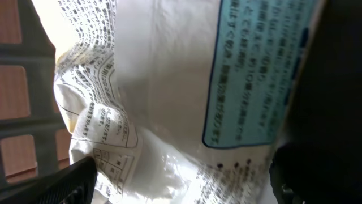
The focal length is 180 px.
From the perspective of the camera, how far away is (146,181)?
0.087m

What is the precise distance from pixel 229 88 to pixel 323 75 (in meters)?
0.040

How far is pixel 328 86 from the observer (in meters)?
0.070

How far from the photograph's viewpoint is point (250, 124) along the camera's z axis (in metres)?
0.069

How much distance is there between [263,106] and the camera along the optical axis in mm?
67

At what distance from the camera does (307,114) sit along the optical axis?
77 millimetres

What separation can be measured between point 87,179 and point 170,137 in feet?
0.155

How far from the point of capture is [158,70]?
6.3cm

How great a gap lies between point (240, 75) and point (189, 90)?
1.8 cm

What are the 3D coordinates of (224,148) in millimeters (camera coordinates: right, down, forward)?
(16, 18, 72)

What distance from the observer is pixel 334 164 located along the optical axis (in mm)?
73

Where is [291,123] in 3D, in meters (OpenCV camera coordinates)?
(0.049, 0.010, 0.082)

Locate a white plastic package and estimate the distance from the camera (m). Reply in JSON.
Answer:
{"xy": [169, 85], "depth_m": 0.065}

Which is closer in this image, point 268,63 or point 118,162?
point 268,63

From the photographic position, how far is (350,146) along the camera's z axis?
69 mm

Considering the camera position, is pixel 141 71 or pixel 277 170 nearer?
pixel 141 71

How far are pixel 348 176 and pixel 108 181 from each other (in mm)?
105
